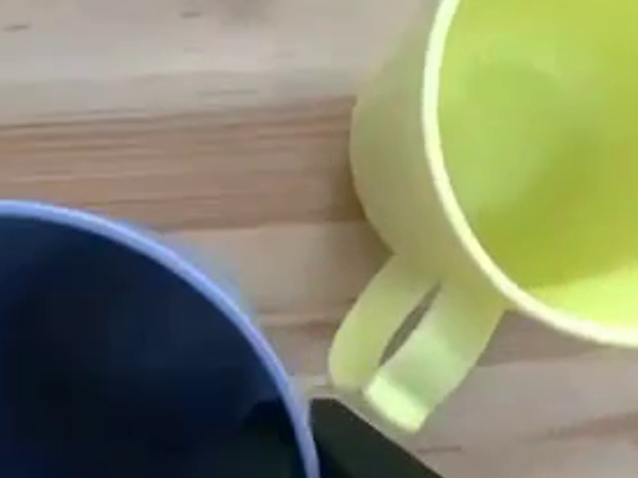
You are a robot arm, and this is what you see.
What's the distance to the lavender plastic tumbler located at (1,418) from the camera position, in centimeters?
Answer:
13.6 cm
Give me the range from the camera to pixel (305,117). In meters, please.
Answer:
0.221 m
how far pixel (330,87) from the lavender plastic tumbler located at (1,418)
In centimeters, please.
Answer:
13.2 cm
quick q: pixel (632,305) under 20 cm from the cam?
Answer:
yes
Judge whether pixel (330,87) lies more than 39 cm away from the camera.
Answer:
no
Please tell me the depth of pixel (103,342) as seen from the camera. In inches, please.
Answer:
5.8 in
